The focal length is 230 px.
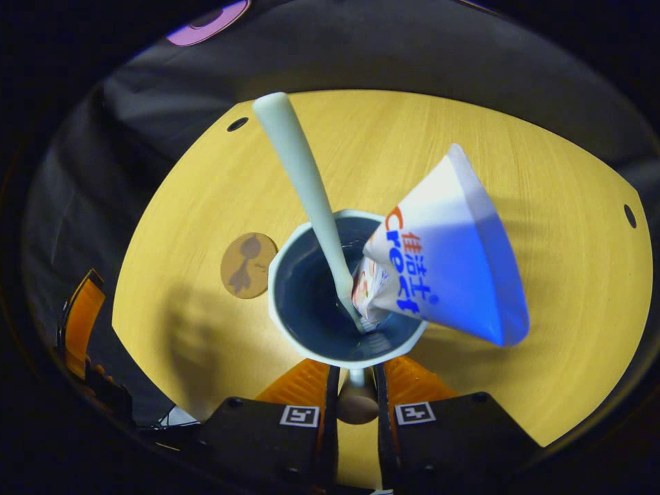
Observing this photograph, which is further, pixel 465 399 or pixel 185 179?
pixel 185 179

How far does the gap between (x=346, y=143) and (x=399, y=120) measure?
4.11 inches

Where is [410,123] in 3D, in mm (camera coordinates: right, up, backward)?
(121, 227, -280)

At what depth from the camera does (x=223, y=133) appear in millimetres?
408

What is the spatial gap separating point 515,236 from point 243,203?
361mm

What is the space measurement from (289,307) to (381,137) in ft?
0.972

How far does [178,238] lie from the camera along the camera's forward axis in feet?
1.048

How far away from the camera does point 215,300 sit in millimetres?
256

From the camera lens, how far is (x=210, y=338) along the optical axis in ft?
0.786

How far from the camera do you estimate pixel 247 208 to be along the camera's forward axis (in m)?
0.291

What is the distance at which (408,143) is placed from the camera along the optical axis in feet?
0.868

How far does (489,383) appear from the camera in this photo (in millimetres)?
138

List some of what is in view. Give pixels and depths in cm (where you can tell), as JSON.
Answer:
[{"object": "pale green toothbrush", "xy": [306, 179]}, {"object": "round brown coaster", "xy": [248, 265], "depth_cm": 25.5}, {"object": "pale green cup", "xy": [299, 328], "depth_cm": 9.7}, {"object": "white-and-blue toothpaste tube", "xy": [450, 268]}]

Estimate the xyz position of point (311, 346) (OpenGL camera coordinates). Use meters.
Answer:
(-0.009, -0.049, -0.087)

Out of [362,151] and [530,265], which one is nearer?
[530,265]

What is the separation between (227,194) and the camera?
12.46 inches

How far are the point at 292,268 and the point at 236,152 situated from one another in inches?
14.45

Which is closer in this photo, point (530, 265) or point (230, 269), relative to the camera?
point (530, 265)
